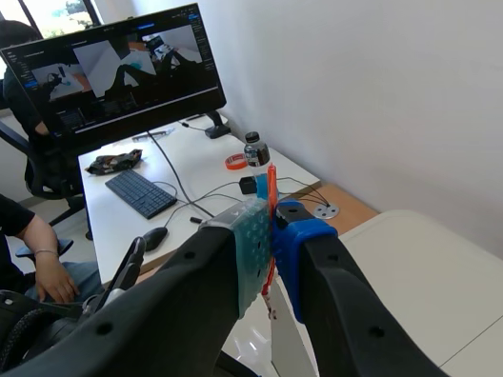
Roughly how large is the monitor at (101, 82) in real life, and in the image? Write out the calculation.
True span: about 60.8 cm
Edge pixels: (33, 103), (210, 51)
Span in pixels = sqrt((210 - 33)^2 + (103 - 51)^2) = 184 px
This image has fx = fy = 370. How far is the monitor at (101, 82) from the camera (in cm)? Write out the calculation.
Depth = focal length * true span / span in pixels = 370 * 60.8 / 184 = 122.3 cm
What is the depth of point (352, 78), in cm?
90.4
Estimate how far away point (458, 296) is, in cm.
51.3
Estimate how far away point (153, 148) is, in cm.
168.5
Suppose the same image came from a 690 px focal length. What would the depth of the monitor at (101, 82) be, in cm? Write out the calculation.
Depth = focal length * true span / span in pixels = 690 * 60.8 / 184 = 228.0 cm
